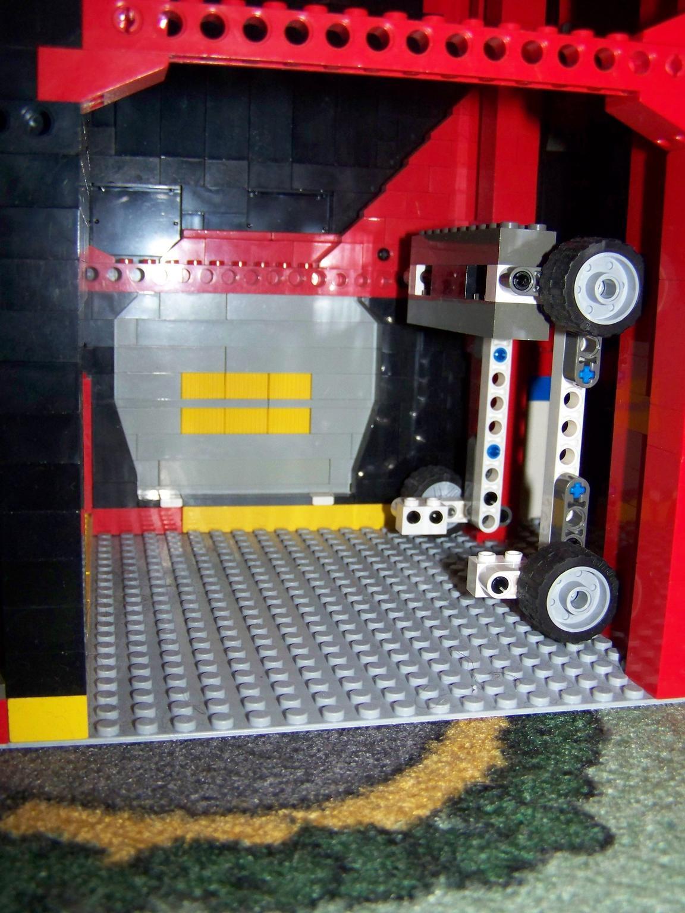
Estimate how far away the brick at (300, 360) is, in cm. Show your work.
Edge pixels: (225, 357), (376, 361)
Physical span ≈ 5.6 cm
Span in pixels = √((376 - 225)² + (361 - 357)²) = 151 px
Focal length ≈ 1000 px
Distance from the camera = focal length × physical span / span in pixels = 1000 × 5.6 / 151 = 37.1 cm
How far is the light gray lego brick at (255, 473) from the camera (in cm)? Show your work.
Edge pixels: (159, 476), (329, 473)
Physical span ≈ 6.4 cm
Span in pixels = √((329 - 159)² + (476 - 473)²) = 170 px
Distance from the camera = focal length × physical span / span in pixels = 1000 × 6.4 / 170 = 37.6 cm
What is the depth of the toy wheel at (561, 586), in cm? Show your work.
Edge pixels: (566, 541), (566, 643)
Physical span ≈ 2.7 cm
Span in pixels = 643 - 541 = 102 px
Distance from the camera = focal length × physical span / span in pixels = 1000 × 2.7 / 102 = 26.5 cm
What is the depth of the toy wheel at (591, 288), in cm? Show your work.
Edge pixels: (538, 289), (643, 289)
Physical span ≈ 2.7 cm
Span in pixels = 643 - 538 = 105 px
Distance from the camera = focal length × physical span / span in pixels = 1000 × 2.7 / 105 = 25.7 cm
